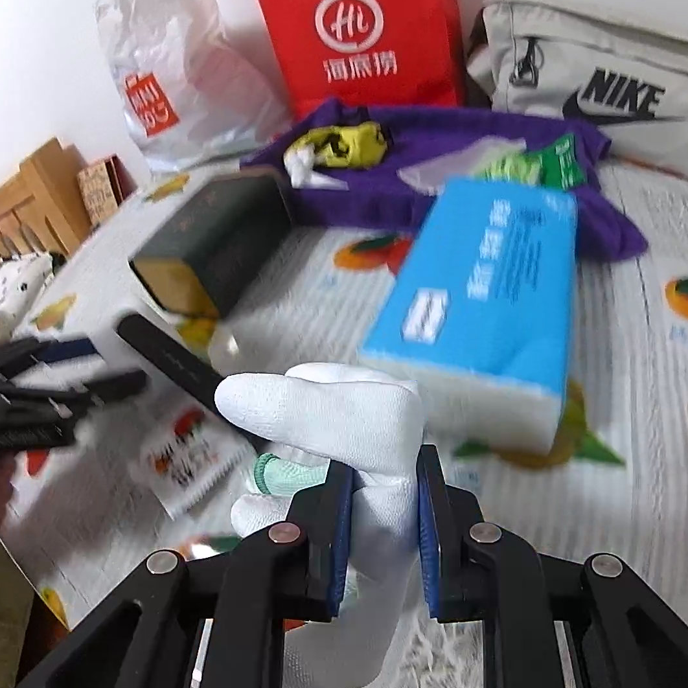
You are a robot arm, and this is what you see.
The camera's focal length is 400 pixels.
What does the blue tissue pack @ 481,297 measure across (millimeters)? 84 mm.
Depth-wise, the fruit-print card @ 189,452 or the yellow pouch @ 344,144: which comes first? The fruit-print card.
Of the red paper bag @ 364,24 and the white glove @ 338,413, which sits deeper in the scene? The red paper bag.
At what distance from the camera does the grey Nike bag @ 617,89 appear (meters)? 0.296 m.
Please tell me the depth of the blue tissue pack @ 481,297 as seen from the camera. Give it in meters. 0.171 m.
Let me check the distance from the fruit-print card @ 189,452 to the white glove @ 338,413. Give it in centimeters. 14.4 cm.
